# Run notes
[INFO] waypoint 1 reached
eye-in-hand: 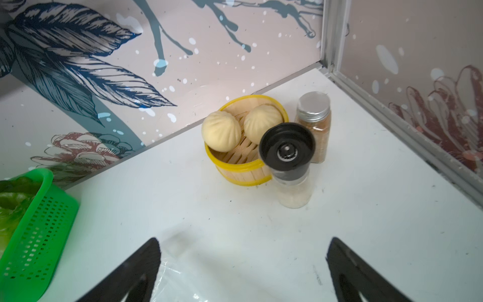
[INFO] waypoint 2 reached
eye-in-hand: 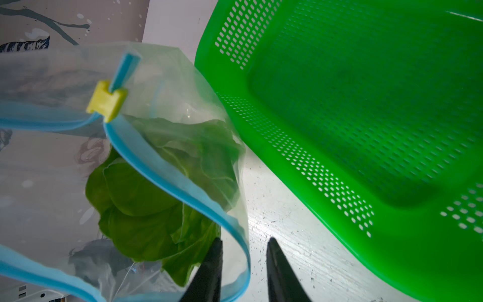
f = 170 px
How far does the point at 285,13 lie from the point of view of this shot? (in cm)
28.8
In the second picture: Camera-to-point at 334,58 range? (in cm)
24.5
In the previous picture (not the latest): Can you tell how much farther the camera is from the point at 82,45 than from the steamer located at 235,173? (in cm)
4.7
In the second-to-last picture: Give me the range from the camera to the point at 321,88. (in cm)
40.0
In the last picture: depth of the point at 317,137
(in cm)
25.2
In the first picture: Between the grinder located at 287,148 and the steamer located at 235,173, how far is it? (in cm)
11.5
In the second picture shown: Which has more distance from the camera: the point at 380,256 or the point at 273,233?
point at 273,233
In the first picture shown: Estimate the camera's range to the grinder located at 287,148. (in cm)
19.7
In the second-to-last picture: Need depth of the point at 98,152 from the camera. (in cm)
48.0
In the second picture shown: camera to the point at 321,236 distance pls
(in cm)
24.1
